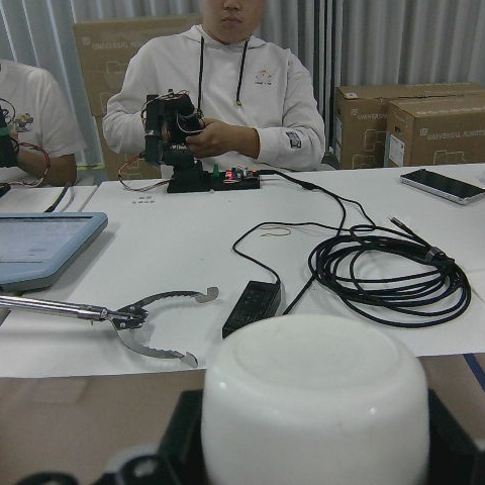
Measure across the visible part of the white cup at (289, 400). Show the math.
Actual size: about 5.7 cm
Edge pixels: (203, 400), (426, 400)
Size in the image = 426 - 203 = 223 px
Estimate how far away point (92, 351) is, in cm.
57.5
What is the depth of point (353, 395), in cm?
10.6
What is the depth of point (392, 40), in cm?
308.2
